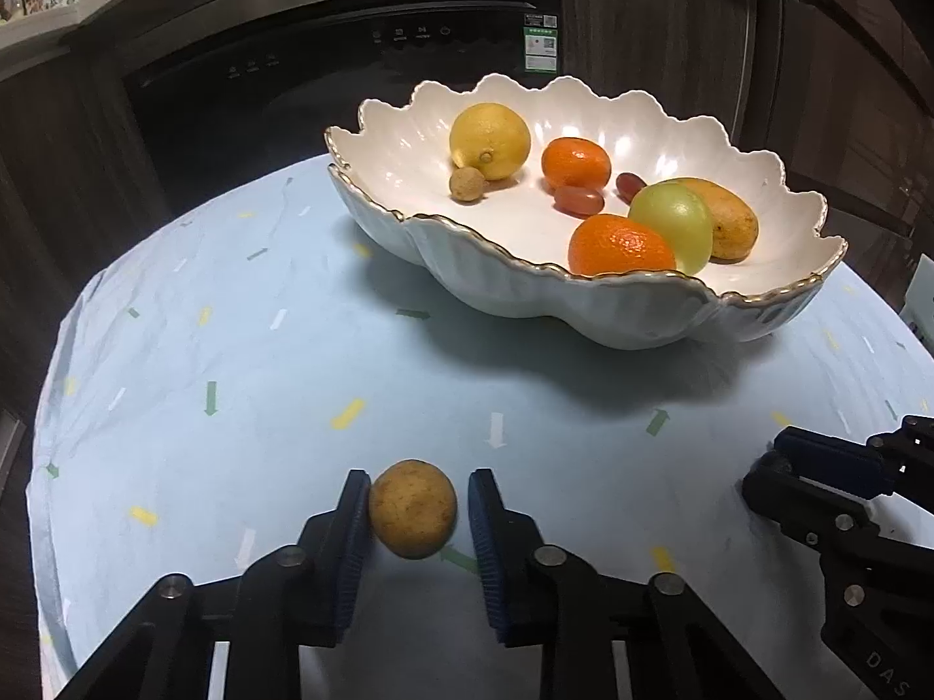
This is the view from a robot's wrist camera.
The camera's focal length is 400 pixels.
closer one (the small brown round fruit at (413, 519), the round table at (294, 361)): the small brown round fruit
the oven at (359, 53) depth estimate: 0.362m
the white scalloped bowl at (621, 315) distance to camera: 0.102m
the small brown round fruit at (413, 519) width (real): 0.025m
